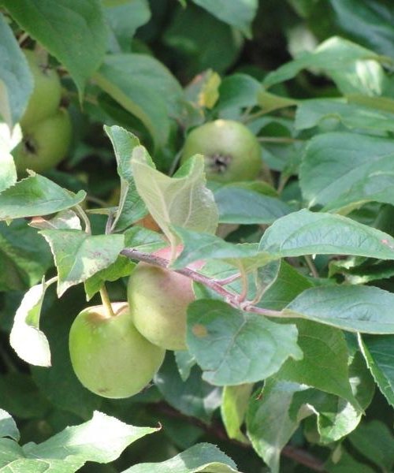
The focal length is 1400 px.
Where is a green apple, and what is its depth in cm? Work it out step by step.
Position in the image: (161, 302)
Endpoints: (155, 252), (167, 349)
Size in pixels = sqrt((167 - 155)**2 + (349 - 252)**2) = 98 px
Physical size ~ 5.8 cm
Distance = focal length * physical size / size in pixels = 1400 * 5.8 / 98 = 82.9 cm
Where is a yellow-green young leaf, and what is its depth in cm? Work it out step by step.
Position in the image: (89, 441)
Endpoints: (26, 455), (157, 428)
Size in pixels = sqrt((157 - 26)**2 + (455 - 428)**2) = 134 px
Physical size ~ 8.5 cm
Distance = focal length * physical size / size in pixels = 1400 * 8.5 / 134 = 88.8 cm
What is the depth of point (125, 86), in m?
1.27
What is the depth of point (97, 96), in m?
1.33
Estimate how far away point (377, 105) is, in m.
1.31
